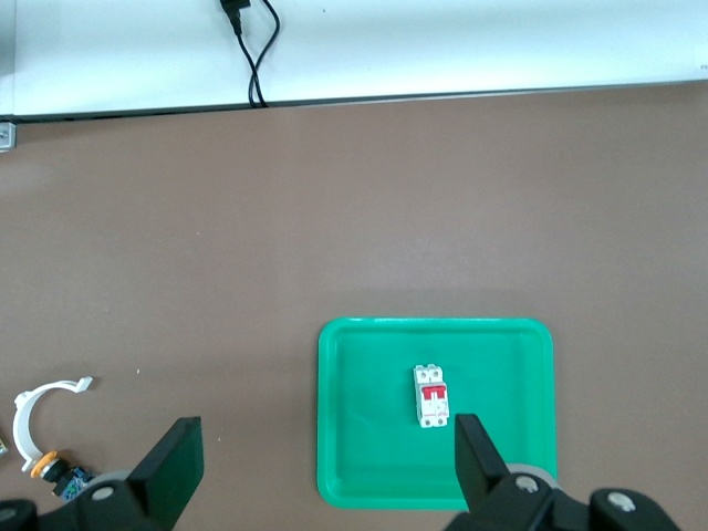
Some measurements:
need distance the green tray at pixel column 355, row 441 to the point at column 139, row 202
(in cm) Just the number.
49.0
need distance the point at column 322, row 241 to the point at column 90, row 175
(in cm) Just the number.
38.3
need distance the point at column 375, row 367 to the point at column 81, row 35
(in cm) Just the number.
70.9
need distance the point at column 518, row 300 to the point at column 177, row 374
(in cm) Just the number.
52.0
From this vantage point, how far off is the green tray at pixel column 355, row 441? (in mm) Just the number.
622
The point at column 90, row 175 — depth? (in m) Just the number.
0.669
